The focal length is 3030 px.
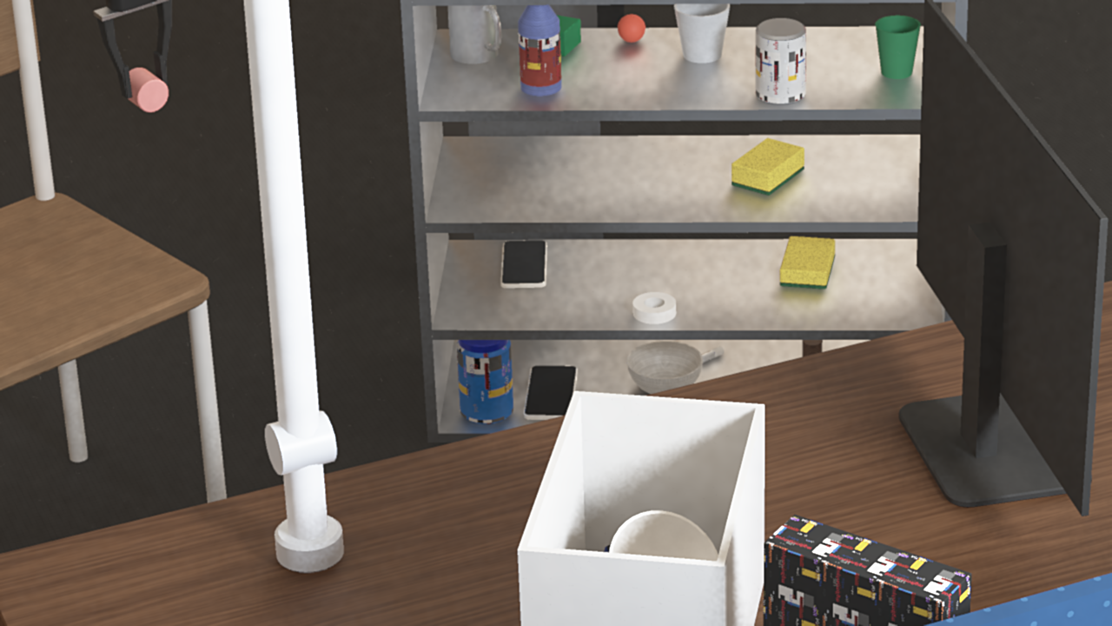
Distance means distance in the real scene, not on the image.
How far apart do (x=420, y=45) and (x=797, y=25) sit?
55.9 centimetres

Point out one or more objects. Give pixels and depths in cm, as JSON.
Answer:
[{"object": "cylinder", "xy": [147, 90], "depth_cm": 348.2}]

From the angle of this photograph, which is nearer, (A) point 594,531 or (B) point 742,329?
(A) point 594,531

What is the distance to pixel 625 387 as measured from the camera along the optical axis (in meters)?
4.85

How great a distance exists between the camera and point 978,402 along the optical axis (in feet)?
11.11

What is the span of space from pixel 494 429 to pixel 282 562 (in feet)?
4.86

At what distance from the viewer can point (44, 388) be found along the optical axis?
4.94 meters

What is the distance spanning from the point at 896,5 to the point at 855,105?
69.85 inches

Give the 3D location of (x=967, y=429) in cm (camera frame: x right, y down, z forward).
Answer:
(46.7, 13.3, 344.2)

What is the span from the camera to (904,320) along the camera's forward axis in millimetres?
4635

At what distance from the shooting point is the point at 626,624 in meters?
2.93

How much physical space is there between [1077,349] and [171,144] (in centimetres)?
291.1

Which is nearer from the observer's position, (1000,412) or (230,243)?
(1000,412)

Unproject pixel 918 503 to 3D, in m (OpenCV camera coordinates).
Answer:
(0.403, 0.212, 3.364)

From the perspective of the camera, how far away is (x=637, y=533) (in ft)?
10.16

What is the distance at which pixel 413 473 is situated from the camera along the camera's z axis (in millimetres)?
3453

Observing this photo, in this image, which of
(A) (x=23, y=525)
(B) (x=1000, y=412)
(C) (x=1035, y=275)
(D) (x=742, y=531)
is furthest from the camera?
(A) (x=23, y=525)

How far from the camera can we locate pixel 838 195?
4600 millimetres
